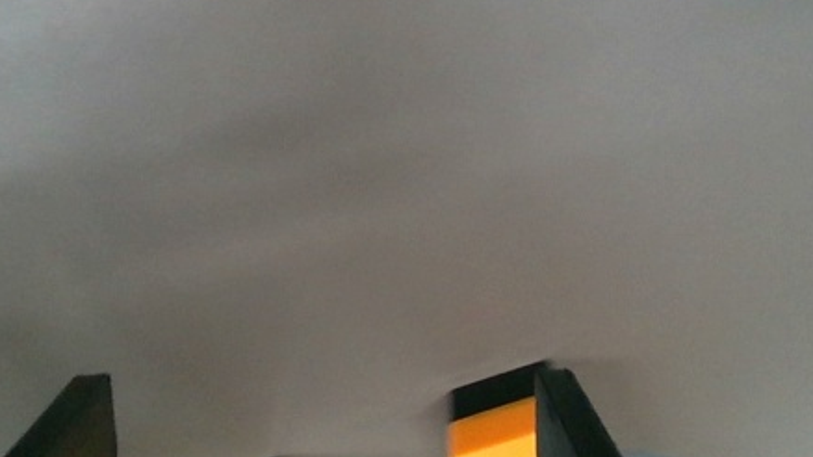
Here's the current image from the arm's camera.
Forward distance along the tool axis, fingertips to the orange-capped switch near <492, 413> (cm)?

26.6 cm

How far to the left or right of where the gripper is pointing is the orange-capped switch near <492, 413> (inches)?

Right by 3.5 in

